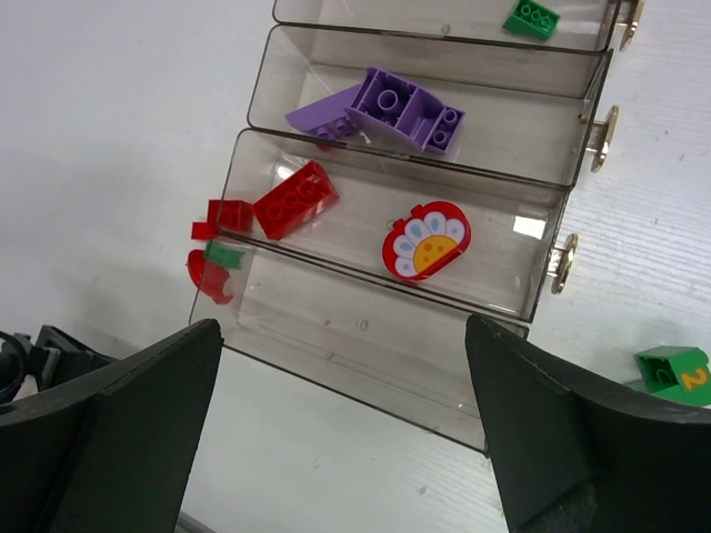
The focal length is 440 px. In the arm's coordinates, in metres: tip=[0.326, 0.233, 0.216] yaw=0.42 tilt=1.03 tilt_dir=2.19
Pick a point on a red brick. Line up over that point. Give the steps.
Red brick: pixel (294, 200)
Going straight down, the gripper lands at: (430, 326)
Gap right in the image ~ -0.102 m
Gap up in the image ~ 0.100 m
Image right, in the arm's axes = (cos(yaw), sin(yaw)) = (cos(0.42), sin(0.42)) = (0.913, 0.408)
Image up, in the arm's axes = (-sin(yaw), cos(yaw)) = (-0.408, 0.913)
Move = gap right * image right + gap up * image up = -0.102 * (0.913, 0.408) + 0.100 * (-0.408, 0.913) = (-0.134, 0.050) m
New position = tip + move = (0.326, 0.233) + (-0.134, 0.050) = (0.192, 0.283) m
Length of the move = sqrt((-0.134)**2 + 0.050**2) = 0.143 m
Lined up already (within 0.02 m)? 0.143 >= 0.02, so no
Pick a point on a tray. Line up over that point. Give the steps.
Tray: pixel (333, 372)
Going straight down, the gripper lands at: (430, 326)
Gap right in the image ~ -0.079 m
Gap up in the image ~ -0.036 m
Image right, in the arm's axes = (cos(yaw), sin(yaw)) = (cos(0.42), sin(0.42)) = (0.913, 0.408)
Image up, in the arm's axes = (-sin(yaw), cos(yaw)) = (-0.408, 0.913)
Move = gap right * image right + gap up * image up = -0.079 * (0.913, 0.408) + (-0.036) * (-0.408, 0.913) = (-0.057, -0.065) m
New position = tip + move = (0.326, 0.233) + (-0.057, -0.065) = (0.269, 0.168) m
Length of the move = sqrt((-0.057)**2 + (-0.065)**2) = 0.086 m
Lined up already (within 0.02 m)? 0.086 >= 0.02, so no
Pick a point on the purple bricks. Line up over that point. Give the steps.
Purple bricks: pixel (389, 111)
Going straight down, the gripper lands at: (430, 326)
Gap right in the image ~ -0.012 m
Gap up in the image ~ 0.139 m
Image right, in the arm's axes = (cos(yaw), sin(yaw)) = (cos(0.42), sin(0.42)) = (0.913, 0.408)
Image up, in the arm's axes = (-sin(yaw), cos(yaw)) = (-0.408, 0.913)
Move = gap right * image right + gap up * image up = -0.012 * (0.913, 0.408) + 0.139 * (-0.408, 0.913) = (-0.068, 0.122) m
New position = tip + move = (0.326, 0.233) + (-0.068, 0.122) = (0.258, 0.355) m
Length of the move = sqrt((-0.068)**2 + 0.122**2) = 0.140 m
Lined up already (within 0.02 m)? 0.140 >= 0.02, so no
